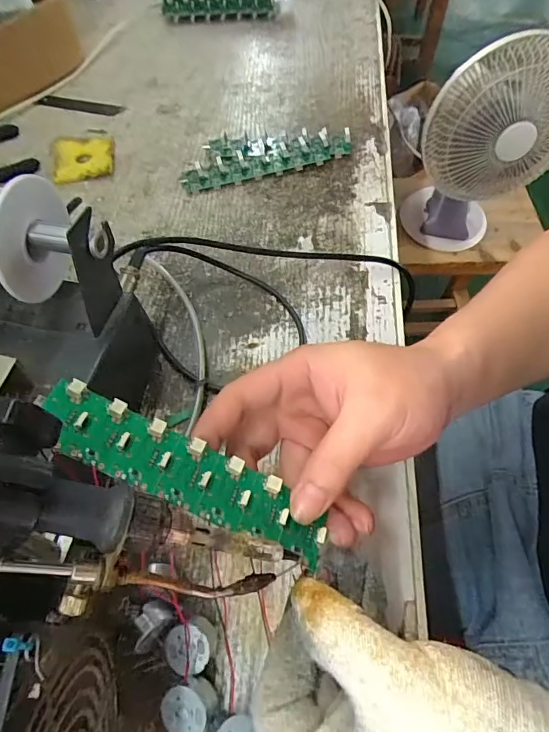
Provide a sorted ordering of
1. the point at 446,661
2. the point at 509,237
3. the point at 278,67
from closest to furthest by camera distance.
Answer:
1. the point at 446,661
2. the point at 278,67
3. the point at 509,237

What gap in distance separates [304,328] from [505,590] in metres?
0.249

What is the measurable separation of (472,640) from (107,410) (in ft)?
1.200

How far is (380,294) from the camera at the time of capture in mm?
367

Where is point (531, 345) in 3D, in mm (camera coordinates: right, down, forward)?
(163, -13, 295)

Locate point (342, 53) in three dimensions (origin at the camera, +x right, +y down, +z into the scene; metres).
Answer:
(0.077, -0.354, 0.527)

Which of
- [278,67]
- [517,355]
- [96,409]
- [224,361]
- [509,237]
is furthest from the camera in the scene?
[509,237]

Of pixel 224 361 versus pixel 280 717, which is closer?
pixel 280 717

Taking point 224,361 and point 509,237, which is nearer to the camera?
point 224,361

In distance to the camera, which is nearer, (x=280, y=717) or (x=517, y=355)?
(x=280, y=717)

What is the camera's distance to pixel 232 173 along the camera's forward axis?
42.7cm

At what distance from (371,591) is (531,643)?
198mm

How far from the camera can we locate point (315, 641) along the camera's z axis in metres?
0.170

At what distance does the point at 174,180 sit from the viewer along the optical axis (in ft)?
1.412

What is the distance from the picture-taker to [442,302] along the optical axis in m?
1.090

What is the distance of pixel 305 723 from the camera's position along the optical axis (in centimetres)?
17.5

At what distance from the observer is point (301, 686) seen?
183mm

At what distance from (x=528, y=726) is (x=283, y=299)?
0.929 feet

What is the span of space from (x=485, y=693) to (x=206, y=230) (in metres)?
0.359

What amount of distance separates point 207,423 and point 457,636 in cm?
33.8

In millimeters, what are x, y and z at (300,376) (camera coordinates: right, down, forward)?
(13, 5, 238)

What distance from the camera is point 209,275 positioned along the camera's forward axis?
0.379 metres

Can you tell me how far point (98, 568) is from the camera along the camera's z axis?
160 millimetres
